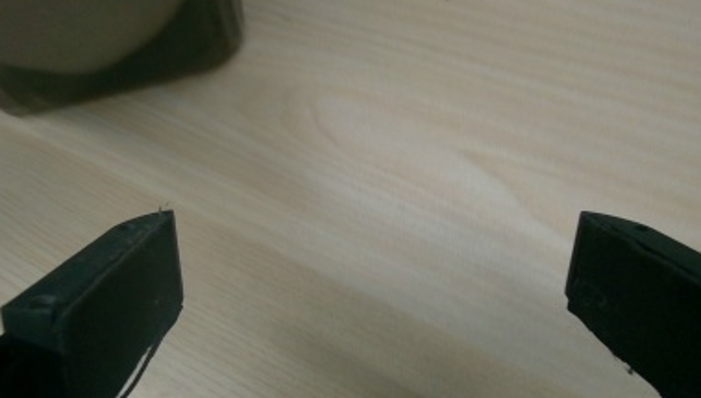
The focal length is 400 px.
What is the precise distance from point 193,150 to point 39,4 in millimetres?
71

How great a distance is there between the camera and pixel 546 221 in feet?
0.500

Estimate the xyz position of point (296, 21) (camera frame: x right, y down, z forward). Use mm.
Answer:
(-27, -90, 202)

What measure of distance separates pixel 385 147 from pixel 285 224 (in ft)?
0.172

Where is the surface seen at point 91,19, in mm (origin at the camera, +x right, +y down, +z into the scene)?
(-96, -67, 144)

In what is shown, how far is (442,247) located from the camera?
0.489 feet

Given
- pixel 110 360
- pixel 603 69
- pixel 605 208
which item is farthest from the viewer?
pixel 603 69

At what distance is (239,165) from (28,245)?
8.7cm

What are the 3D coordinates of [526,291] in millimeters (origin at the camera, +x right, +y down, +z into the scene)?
(61, 32, 142)

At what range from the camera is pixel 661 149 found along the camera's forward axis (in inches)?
6.49

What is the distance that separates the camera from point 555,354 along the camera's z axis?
133mm

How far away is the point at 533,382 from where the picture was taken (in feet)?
0.424

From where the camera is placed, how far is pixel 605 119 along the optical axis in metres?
0.172

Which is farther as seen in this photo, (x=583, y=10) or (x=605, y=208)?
(x=583, y=10)

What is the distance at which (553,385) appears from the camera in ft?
0.422

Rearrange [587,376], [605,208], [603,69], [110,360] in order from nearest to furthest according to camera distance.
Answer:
[110,360] → [587,376] → [605,208] → [603,69]

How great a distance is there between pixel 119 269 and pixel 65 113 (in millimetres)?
157

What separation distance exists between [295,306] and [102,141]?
0.374ft

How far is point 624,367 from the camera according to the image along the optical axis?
13.1 centimetres

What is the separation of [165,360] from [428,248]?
0.099 m

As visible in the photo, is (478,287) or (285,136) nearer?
(478,287)

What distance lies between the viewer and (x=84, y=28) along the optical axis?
147mm

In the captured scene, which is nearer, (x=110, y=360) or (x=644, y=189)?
(x=110, y=360)
